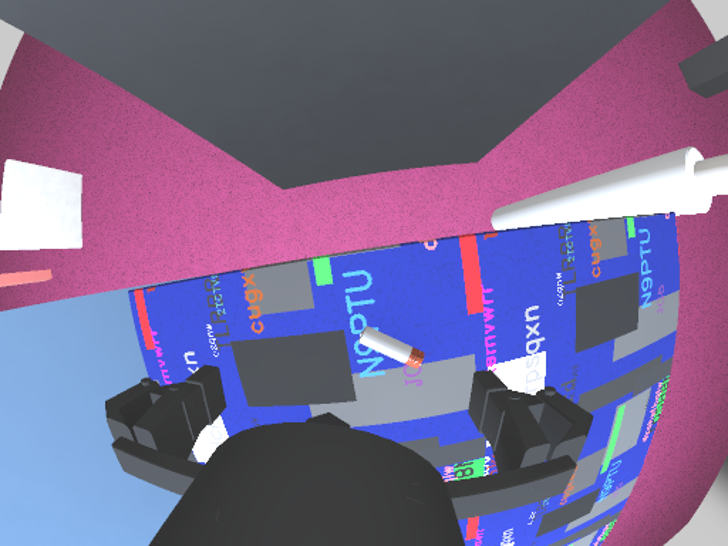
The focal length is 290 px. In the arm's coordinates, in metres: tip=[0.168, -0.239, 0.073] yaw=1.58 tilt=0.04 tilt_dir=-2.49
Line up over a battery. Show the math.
Battery: at (391, 347)
Where the gripper would land: (358, 326)
Error right in the image ≈ 0.025 m
Error up in the image ≈ -0.012 m
Image right, in the arm's axes = (cos(yaw), sin(yaw)) = (cos(1.58), sin(1.58)) = (-0.009, 1.000)
Image up, in the arm's axes = (-sin(yaw), cos(yaw)) = (-1.000, -0.009)
Move = error right × image right + error up × image up = 0.025 × (-0.009, 1.000) + (-0.012) × (-1.000, -0.009) = (0.012, 0.025) m
New position = tip + move = (0.168, -0.239) + (0.012, 0.025) = (0.180, -0.214) m
Length of the move = √(0.012² + 0.025²) = 0.028 m
Already lined up (within 0.02 m)? 0.028 ≥ 0.02, so no
